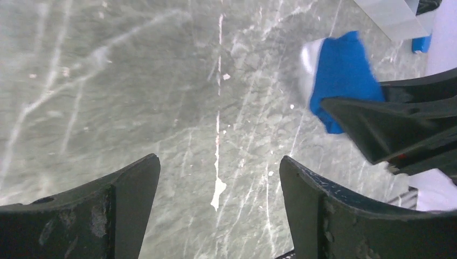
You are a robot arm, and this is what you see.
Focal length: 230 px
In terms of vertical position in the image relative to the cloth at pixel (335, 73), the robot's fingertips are further down.
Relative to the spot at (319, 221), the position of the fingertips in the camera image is higher.
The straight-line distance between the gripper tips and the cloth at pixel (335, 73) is 0.143 m.
